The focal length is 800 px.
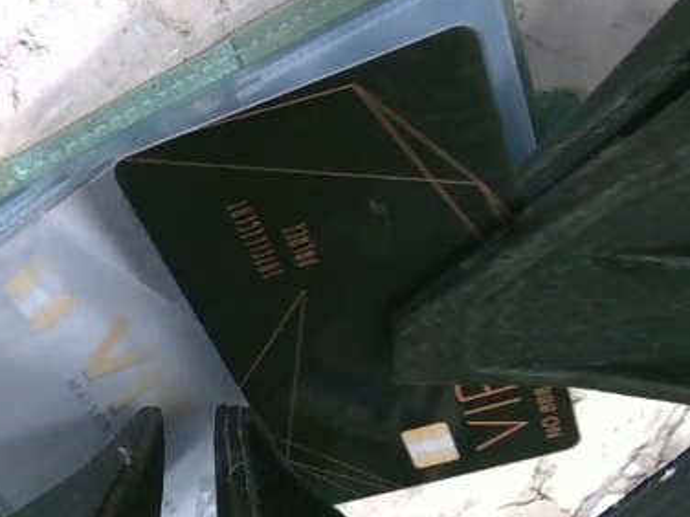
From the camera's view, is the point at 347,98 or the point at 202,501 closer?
the point at 347,98

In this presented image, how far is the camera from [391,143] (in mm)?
115

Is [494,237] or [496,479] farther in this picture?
[496,479]

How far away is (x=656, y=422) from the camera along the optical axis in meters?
0.245

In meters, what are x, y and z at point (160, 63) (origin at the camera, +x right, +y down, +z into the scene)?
(-0.032, -0.034, 0.137)

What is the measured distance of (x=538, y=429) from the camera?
0.146 meters

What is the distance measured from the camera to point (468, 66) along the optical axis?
0.360ft

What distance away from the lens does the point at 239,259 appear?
0.404 feet

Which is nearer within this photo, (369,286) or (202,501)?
(369,286)

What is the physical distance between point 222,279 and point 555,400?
2.46 inches

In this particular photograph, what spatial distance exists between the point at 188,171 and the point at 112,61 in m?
0.031

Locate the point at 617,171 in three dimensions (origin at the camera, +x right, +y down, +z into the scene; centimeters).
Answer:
(3.5, -1.1, 11.3)

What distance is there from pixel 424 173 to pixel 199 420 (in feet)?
0.223

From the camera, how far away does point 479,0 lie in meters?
0.153

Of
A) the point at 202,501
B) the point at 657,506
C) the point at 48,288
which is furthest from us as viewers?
the point at 657,506

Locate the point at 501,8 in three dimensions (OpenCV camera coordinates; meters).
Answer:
(0.028, -0.046, 0.155)

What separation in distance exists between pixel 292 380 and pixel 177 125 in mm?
49

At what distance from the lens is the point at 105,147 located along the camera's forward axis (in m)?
0.133

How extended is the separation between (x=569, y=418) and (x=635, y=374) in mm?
22

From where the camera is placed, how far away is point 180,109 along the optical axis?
13.9 cm

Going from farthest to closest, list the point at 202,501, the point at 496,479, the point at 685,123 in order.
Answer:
the point at 496,479
the point at 202,501
the point at 685,123

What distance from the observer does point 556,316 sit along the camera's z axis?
12.5cm

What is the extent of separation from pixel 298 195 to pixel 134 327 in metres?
0.043
